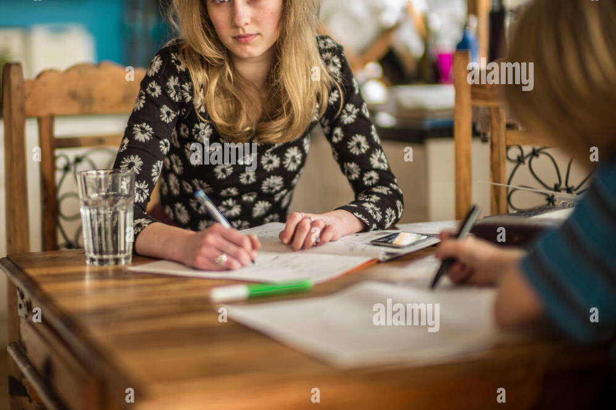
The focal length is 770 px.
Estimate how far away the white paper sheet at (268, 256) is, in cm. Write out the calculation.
Opposite edges: (129, 269), (436, 238)
Physical size: about 39.0 cm
Size in pixels = sqrt((436 - 129)^2 + (269 - 238)^2) = 309 px
Distance from the camera = focal length * physical size / size in pixels = 770 * 39.0 / 309 = 97.2 cm
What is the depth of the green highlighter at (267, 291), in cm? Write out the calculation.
Opposite edges: (209, 296), (313, 284)
Physical size: about 10.8 cm
Size in pixels = sqrt((313 - 209)^2 + (296 - 284)^2) = 105 px
Distance from the camera = focal length * physical size / size in pixels = 770 * 10.8 / 105 = 79.2 cm
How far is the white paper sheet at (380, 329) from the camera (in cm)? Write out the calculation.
Opposite edges: (228, 317), (492, 304)
Physical size: about 23.2 cm
Size in pixels = sqrt((492 - 228)^2 + (317 - 304)^2) = 264 px
Distance from the camera = focal length * physical size / size in pixels = 770 * 23.2 / 264 = 67.7 cm
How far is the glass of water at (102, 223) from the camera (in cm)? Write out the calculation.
Opposite edges: (105, 169), (105, 265)
Physical size: about 12.5 cm
Size in pixels = 265 - 169 = 96 px
Distance from the camera = focal length * physical size / size in pixels = 770 * 12.5 / 96 = 100.3 cm
